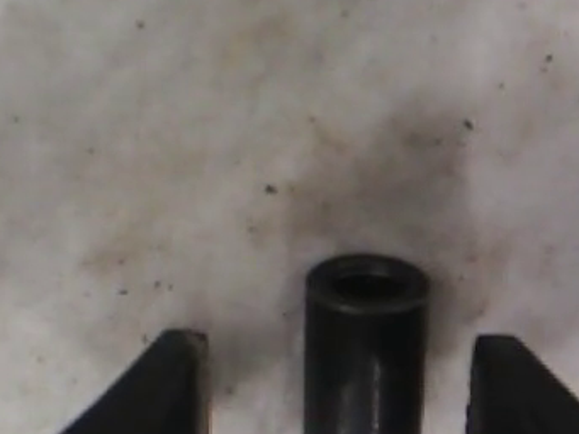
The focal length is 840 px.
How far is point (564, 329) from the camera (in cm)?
13.2
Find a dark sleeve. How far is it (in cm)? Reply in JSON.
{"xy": [365, 400], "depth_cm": 11.5}
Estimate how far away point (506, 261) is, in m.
0.127
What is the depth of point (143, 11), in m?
0.108
